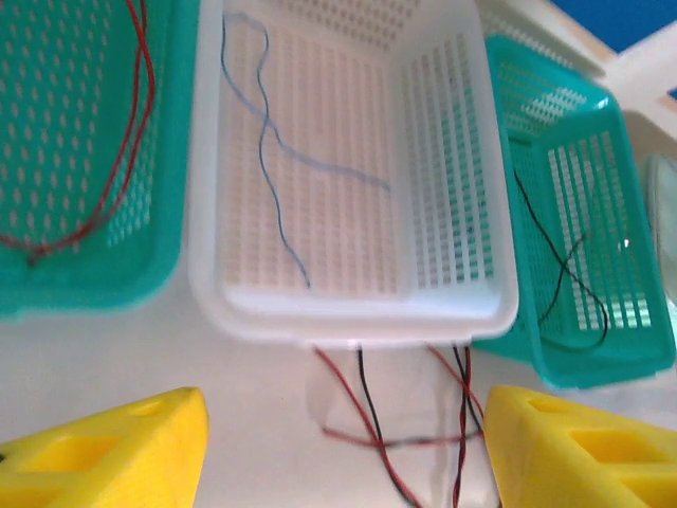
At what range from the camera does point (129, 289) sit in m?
0.20

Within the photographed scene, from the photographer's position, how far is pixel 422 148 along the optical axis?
42.8 cm

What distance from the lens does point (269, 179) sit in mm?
351

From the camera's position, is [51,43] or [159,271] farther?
[51,43]

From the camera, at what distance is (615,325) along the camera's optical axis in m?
0.51

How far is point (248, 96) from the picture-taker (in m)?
0.37

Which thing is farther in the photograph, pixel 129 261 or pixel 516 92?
pixel 516 92

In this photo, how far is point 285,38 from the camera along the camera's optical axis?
0.40m

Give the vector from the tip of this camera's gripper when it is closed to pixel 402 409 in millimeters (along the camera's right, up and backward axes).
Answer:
(58, -110, -294)

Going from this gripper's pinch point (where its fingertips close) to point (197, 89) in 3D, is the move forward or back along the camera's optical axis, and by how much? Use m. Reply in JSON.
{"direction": "forward", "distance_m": 0.146}

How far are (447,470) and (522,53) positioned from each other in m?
0.43

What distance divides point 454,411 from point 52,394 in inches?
13.55

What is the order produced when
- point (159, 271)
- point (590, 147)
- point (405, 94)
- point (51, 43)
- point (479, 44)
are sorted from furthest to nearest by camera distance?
1. point (590, 147)
2. point (405, 94)
3. point (479, 44)
4. point (51, 43)
5. point (159, 271)

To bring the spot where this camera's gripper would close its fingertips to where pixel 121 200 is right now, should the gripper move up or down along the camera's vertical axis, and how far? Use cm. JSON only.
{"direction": "up", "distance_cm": 6.9}

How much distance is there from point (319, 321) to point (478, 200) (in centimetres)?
20.7

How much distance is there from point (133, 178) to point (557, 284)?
0.52 metres

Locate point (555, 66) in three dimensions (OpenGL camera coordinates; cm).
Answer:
(24.6, 21.2, -46.8)

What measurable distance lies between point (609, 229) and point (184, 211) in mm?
524

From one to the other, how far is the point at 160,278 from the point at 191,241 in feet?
0.08

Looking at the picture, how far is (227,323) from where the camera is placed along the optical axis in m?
0.22

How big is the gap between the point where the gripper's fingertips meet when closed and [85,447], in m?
0.05

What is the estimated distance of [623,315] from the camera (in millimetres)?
503

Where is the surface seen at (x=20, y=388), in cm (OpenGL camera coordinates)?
(-19.3, -8.2, -25.0)

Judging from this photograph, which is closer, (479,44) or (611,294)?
(479,44)

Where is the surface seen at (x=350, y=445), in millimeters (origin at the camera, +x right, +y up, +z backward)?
(10, -163, -353)

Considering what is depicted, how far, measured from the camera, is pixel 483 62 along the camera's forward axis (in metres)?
0.40

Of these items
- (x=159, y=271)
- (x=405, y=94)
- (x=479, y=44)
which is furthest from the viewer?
(x=405, y=94)
